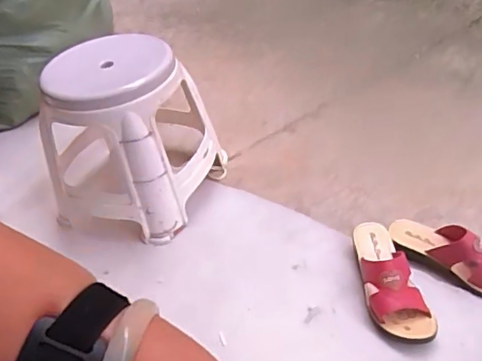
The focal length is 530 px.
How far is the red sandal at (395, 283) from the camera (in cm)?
85.0
